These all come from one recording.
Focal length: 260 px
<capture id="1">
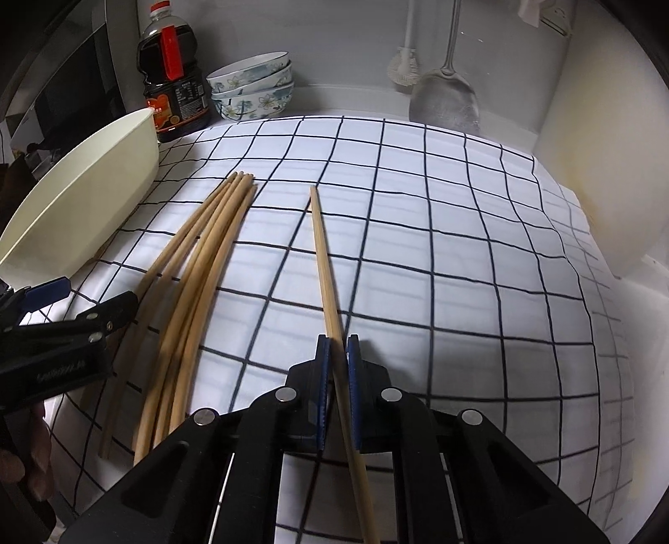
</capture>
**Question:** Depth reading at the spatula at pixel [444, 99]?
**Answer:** 238 mm

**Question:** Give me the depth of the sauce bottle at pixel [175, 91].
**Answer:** 253 mm

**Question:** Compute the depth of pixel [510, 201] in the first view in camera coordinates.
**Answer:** 209 mm

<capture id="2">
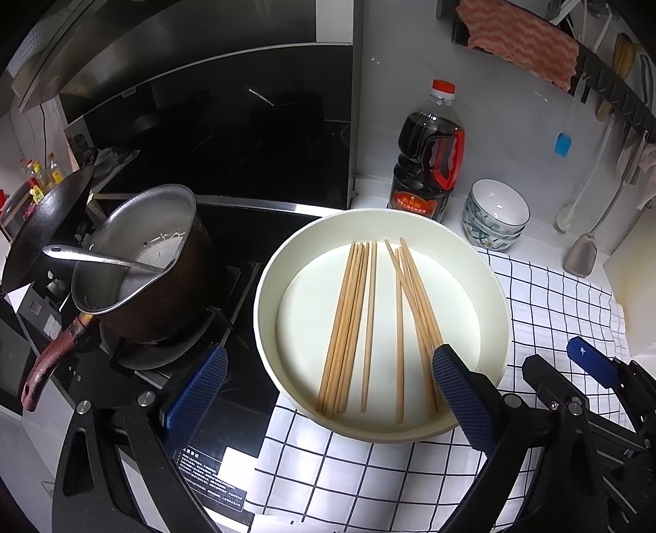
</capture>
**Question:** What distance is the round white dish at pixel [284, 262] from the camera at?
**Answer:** 308 mm

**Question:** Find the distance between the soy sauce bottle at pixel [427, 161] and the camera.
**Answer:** 319 mm

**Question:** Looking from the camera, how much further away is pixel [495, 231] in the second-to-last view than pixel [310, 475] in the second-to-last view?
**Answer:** 90 mm

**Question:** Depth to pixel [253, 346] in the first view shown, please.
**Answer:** 126 mm

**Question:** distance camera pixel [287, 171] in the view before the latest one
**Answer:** 225 mm

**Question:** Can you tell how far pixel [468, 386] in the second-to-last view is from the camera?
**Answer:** 112 mm

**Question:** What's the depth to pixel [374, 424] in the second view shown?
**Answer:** 224 mm

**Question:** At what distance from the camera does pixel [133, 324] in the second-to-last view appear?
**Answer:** 130 mm

